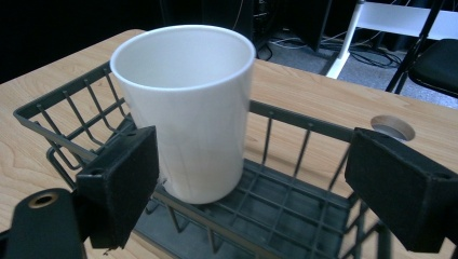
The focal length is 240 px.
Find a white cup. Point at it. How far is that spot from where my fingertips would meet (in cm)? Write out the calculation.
Where the fingertips would meet: pixel (247, 143), depth: about 11.2 cm
White cup: pixel (182, 66), depth: about 15.7 cm
Forward = object depth - fingertip depth = 15.7 - 11.2 = 4.5 cm
Right of the fingertips: about -4.0 cm
Down from the fingertips: about -4.9 cm
Distance = sqrt(forward^2 + right^2 + down^2) = sqrt(4.5^2 + (-4.0)^2 + (-4.9)^2) = 7.8 cm
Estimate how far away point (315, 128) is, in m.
0.16
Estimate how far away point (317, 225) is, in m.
0.17
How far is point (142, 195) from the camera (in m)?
0.08
